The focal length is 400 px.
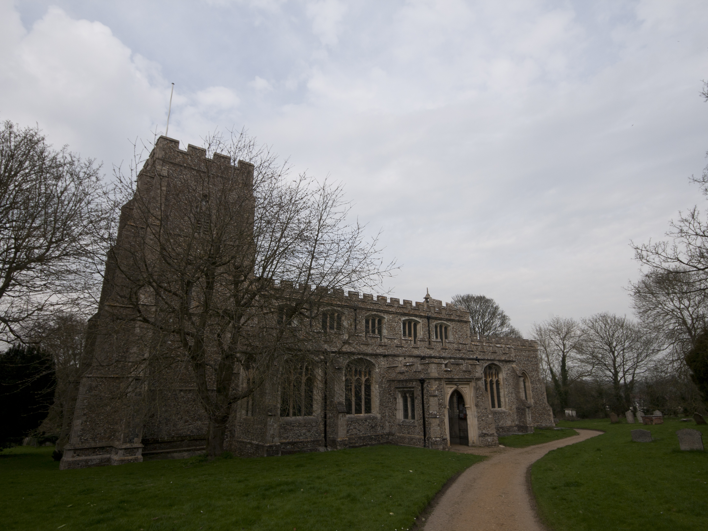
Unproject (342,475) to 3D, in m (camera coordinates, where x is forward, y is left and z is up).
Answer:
(9.74, 0.27, -5.15)

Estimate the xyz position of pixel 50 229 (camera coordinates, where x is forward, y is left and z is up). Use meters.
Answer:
(9.31, 7.04, 0.84)

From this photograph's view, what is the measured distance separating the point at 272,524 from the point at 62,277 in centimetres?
773

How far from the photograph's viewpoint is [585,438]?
1924 centimetres

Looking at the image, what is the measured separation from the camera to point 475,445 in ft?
53.7

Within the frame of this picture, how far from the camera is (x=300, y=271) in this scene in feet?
35.4

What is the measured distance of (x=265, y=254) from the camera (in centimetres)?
1052

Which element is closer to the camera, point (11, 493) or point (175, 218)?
point (11, 493)

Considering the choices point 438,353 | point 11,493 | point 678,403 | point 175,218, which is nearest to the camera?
point 11,493

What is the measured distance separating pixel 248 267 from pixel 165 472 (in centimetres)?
583

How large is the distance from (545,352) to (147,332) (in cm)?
3699

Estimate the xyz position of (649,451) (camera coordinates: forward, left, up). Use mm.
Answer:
(11536, -8640, -5430)

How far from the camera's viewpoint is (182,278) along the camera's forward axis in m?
9.18

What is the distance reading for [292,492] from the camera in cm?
829

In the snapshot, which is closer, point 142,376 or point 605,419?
point 142,376

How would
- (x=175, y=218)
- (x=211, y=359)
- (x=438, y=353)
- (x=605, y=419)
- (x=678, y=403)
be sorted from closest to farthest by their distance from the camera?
(x=175, y=218) < (x=211, y=359) < (x=438, y=353) < (x=678, y=403) < (x=605, y=419)

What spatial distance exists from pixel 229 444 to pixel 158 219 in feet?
31.5

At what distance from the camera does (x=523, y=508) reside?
26.3ft

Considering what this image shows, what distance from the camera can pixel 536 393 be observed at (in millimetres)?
24773

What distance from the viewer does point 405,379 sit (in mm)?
17399

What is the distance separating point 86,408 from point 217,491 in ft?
22.5

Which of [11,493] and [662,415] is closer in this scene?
[11,493]

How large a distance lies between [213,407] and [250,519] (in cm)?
426
